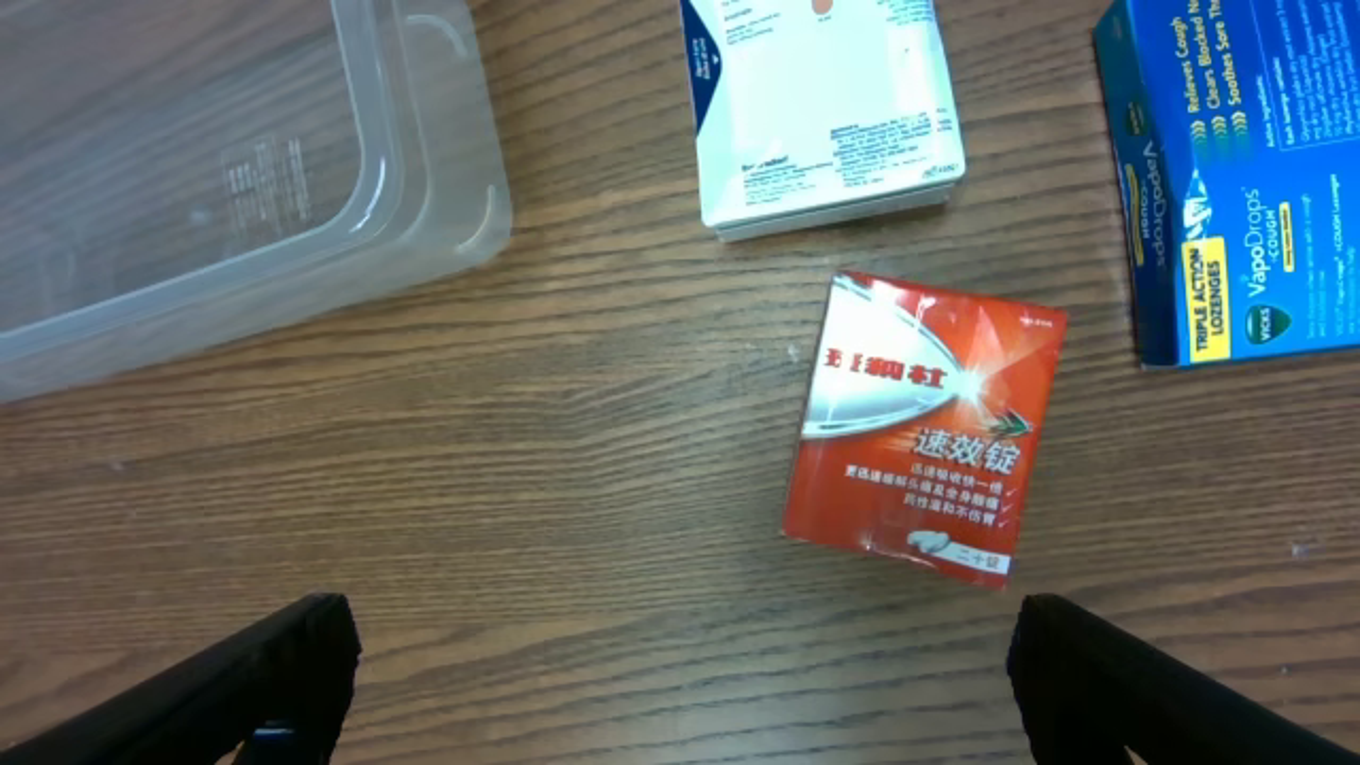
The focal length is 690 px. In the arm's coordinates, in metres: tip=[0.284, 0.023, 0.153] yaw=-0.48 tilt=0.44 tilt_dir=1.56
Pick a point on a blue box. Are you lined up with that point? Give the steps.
Blue box: pixel (1229, 73)
Going straight down, the gripper lands at: (768, 457)
Offset right in the picture: about 0.128 m
Offset up in the picture: about 0.115 m
Picture right, in the arm's axes = (cos(yaw), sin(yaw)) = (cos(-0.48), sin(-0.48)) = (0.887, -0.462)
Picture up, in the arm's axes = (-sin(yaw), cos(yaw)) = (0.462, 0.887)
Move = offset right * picture right + offset up * picture up = 0.128 * (0.887, -0.462) + 0.115 * (0.462, 0.887) = (0.167, 0.043) m
Target = tip + move = (0.284, 0.023) + (0.167, 0.043) = (0.451, 0.066) m
Distance to move = sqrt(0.167^2 + 0.043^2) = 0.172 m
Lined up (within 0.02 m)? 0.172 >= 0.02, so no
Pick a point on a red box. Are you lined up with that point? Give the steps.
Red box: pixel (938, 358)
Going straight down, the gripper lands at: (768, 457)
Offset right in the picture: about 0.053 m
Offset up in the picture: about 0.037 m
Picture right, in the arm's axes = (cos(yaw), sin(yaw)) = (cos(-0.48), sin(-0.48)) = (0.887, -0.462)
Picture up, in the arm's axes = (-sin(yaw), cos(yaw)) = (0.462, 0.887)
Move = offset right * picture right + offset up * picture up = 0.053 * (0.887, -0.462) + 0.037 * (0.462, 0.887) = (0.064, 0.008) m
Target = tip + move = (0.284, 0.023) + (0.064, 0.008) = (0.348, 0.031) m
Distance to move = sqrt(0.064^2 + 0.008^2) = 0.064 m
Lined up (within 0.02 m)? 0.064 >= 0.02, so no
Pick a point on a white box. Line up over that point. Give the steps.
White box: pixel (829, 139)
Going straight down, the gripper lands at: (768, 457)
Offset right in the picture: about 0.021 m
Offset up in the picture: about 0.103 m
Picture right, in the arm's axes = (cos(yaw), sin(yaw)) = (cos(-0.48), sin(-0.48)) = (0.887, -0.462)
Picture up, in the arm's axes = (-sin(yaw), cos(yaw)) = (0.462, 0.887)
Move = offset right * picture right + offset up * picture up = 0.021 * (0.887, -0.462) + 0.103 * (0.462, 0.887) = (0.066, 0.082) m
Target = tip + move = (0.284, 0.023) + (0.066, 0.082) = (0.350, 0.105) m
Distance to move = sqrt(0.066^2 + 0.082^2) = 0.105 m
Lined up already (within 0.02 m)? 0.105 >= 0.02, so no
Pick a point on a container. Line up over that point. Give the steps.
Container: pixel (251, 168)
Going straight down, the gripper lands at: (768, 457)
Offset right in the picture: about -0.229 m
Offset up in the picture: about 0.120 m
Picture right, in the arm's axes = (cos(yaw), sin(yaw)) = (cos(-0.48), sin(-0.48)) = (0.887, -0.462)
Picture up, in the arm's axes = (-sin(yaw), cos(yaw)) = (0.462, 0.887)
Move = offset right * picture right + offset up * picture up = -0.229 * (0.887, -0.462) + 0.120 * (0.462, 0.887) = (-0.148, 0.212) m
Target = tip + move = (0.284, 0.023) + (-0.148, 0.212) = (0.136, 0.235) m
Distance to move = sqrt((-0.148)^2 + 0.212^2) = 0.259 m
Lined up already (within 0.02 m)? 0.259 >= 0.02, so no
